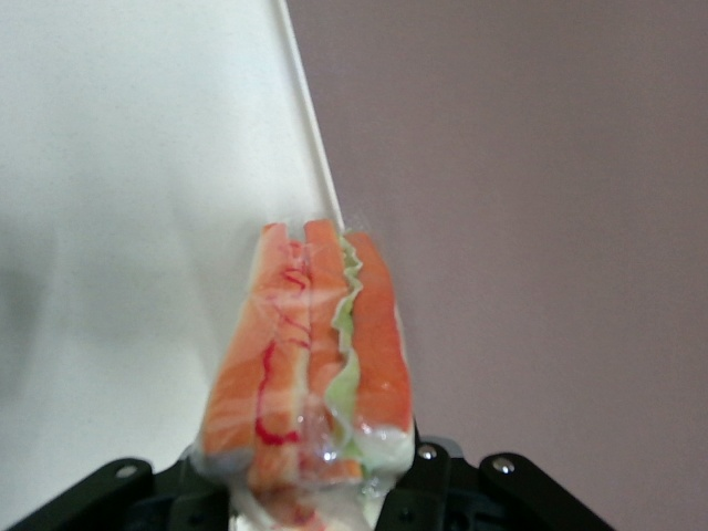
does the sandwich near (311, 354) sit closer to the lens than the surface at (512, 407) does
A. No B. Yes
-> B
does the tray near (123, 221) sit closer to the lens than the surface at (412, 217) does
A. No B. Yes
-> B
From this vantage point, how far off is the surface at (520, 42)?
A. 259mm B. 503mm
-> A
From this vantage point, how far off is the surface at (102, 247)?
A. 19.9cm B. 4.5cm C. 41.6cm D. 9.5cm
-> A
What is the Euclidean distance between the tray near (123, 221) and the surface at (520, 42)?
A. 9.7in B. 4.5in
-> A
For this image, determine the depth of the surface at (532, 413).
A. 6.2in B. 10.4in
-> B
